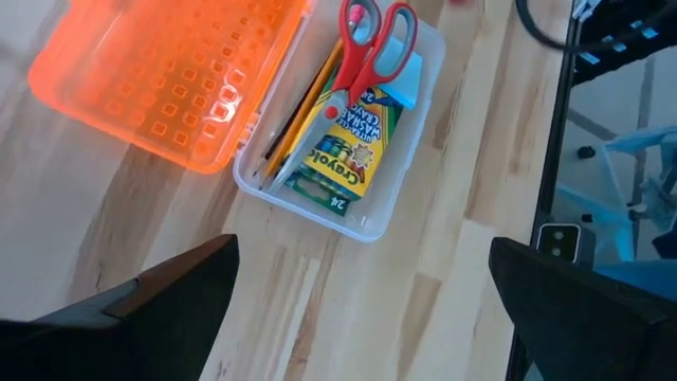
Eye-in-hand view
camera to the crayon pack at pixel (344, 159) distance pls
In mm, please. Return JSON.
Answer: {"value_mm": 286}
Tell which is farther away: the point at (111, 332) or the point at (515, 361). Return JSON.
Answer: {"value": "point at (515, 361)"}
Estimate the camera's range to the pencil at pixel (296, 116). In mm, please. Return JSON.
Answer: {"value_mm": 298}
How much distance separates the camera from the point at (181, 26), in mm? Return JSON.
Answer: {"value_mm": 286}
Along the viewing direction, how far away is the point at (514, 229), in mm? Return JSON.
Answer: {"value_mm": 380}
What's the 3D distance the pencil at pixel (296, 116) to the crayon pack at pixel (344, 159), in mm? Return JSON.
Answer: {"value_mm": 57}
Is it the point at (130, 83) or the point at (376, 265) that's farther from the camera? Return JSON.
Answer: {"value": "point at (376, 265)"}
